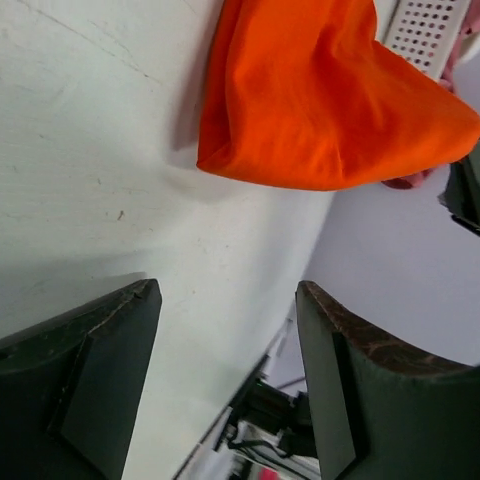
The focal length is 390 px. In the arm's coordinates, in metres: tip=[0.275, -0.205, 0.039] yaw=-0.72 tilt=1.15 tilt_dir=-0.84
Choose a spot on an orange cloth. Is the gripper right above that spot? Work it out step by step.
Orange cloth: at (312, 107)
Spot straight below the gripper: (161, 262)
Offset right in the image ≈ 0.085 m
Offset up in the image ≈ 0.023 m
Image right, in the arm's axes = (cos(yaw), sin(yaw)) = (cos(-0.72), sin(-0.72)) = (0.752, -0.659)
Image up, in the arm's axes = (-sin(yaw), cos(yaw)) = (0.659, 0.752)
Move = offset right · image right + offset up · image up = 0.085 · (0.752, -0.659) + 0.023 · (0.659, 0.752) = (0.079, -0.039) m
New position = tip + move = (0.275, -0.205) + (0.079, -0.039) = (0.354, -0.244) m
Length of the move = √(0.079² + (-0.039)²) = 0.088 m
Lined up (within 0.02 m)? 0.088 ≥ 0.02, so no
